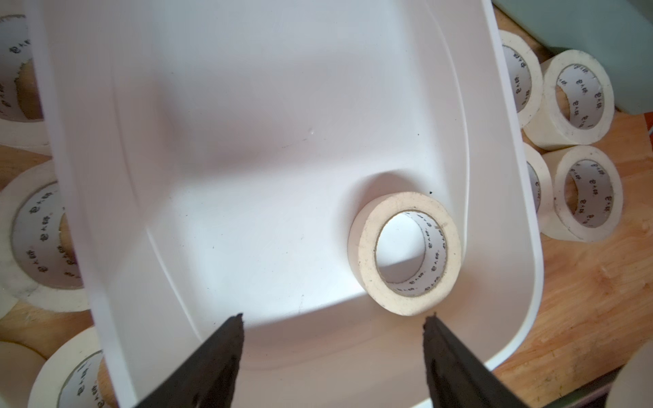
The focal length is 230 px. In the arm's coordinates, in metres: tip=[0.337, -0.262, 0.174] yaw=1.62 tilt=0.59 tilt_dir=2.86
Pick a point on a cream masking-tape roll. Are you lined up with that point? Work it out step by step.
Cream masking-tape roll: pixel (583, 163)
Spot straight below the gripper: (299, 262)
Gap right in the image ≈ 0.366 m
Gap up in the image ≈ 0.107 m
Image right, in the arm's axes = (cos(yaw), sin(yaw)) = (cos(1.62), sin(1.62)) = (-0.049, 0.999)
Image up, in the arm's axes = (-sin(yaw), cos(yaw)) = (-0.999, -0.049)
Move = gap right * image right + gap up * image up = 0.366 * (-0.049, 0.999) + 0.107 * (-0.999, -0.049) = (-0.125, 0.360) m
Target = tip + move = (0.337, -0.262) + (-0.125, 0.360) = (0.212, 0.098) m
Length of the move = sqrt((-0.125)^2 + 0.360^2) = 0.381 m
Lined up (within 0.02 m)? 0.381 >= 0.02, so no
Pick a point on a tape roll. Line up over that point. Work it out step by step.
Tape roll: pixel (409, 296)
Spot straight below the gripper: (299, 262)
Gap right in the image ≈ 0.104 m
Gap up in the image ≈ -0.029 m
Image right, in the arm's axes = (cos(yaw), sin(yaw)) = (cos(1.62), sin(1.62)) = (-0.049, 0.999)
Image up, in the arm's axes = (-sin(yaw), cos(yaw)) = (-0.999, -0.049)
Move = gap right * image right + gap up * image up = 0.104 * (-0.049, 0.999) + (-0.029) * (-0.999, -0.049) = (0.024, 0.105) m
Target = tip + move = (0.337, -0.262) + (0.024, 0.105) = (0.361, -0.157) m
Length of the move = sqrt(0.024^2 + 0.105^2) = 0.108 m
Already lined up (within 0.02 m)? 0.108 >= 0.02, so no
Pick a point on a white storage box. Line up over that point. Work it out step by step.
White storage box: pixel (234, 119)
Spot straight below the gripper: (299, 262)
Gap right in the image ≈ -0.067 m
Gap up in the image ≈ 0.137 m
Image right, in the arm's axes = (cos(yaw), sin(yaw)) = (cos(1.62), sin(1.62)) = (-0.049, 0.999)
Image up, in the arm's axes = (-sin(yaw), cos(yaw)) = (-0.999, -0.049)
Move = gap right * image right + gap up * image up = -0.067 * (-0.049, 0.999) + 0.137 * (-0.999, -0.049) = (-0.134, -0.074) m
Target = tip + move = (0.337, -0.262) + (-0.134, -0.074) = (0.203, -0.336) m
Length of the move = sqrt((-0.134)^2 + (-0.074)^2) = 0.153 m
Already lined up (within 0.02 m)? 0.153 >= 0.02, so no
